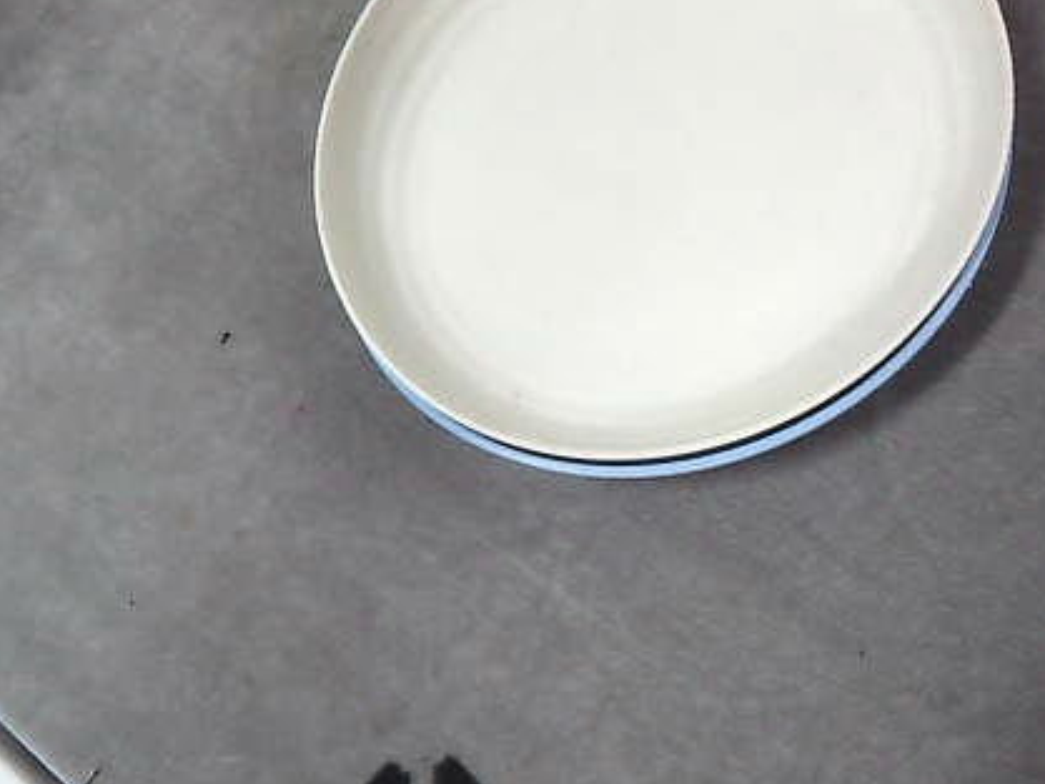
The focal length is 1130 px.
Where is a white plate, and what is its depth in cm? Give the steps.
Location: (655, 181)
Edge pixels: (317, 195), (998, 195)
Size in the image = 998 - 317 = 681 px
True size: about 19.7 cm
Depth = focal length * true size / size in the image = 1130 * 19.7 / 681 = 32.7 cm
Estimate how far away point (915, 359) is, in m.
0.325
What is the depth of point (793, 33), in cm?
35.3
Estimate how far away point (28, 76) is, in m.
0.465
